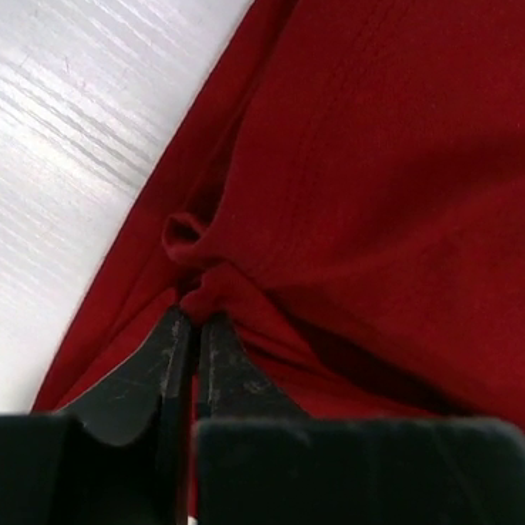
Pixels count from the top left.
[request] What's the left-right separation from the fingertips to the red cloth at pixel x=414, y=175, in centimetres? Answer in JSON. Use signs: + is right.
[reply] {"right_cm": 5.9}
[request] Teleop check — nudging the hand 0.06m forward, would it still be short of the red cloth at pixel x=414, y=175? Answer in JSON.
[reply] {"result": false}
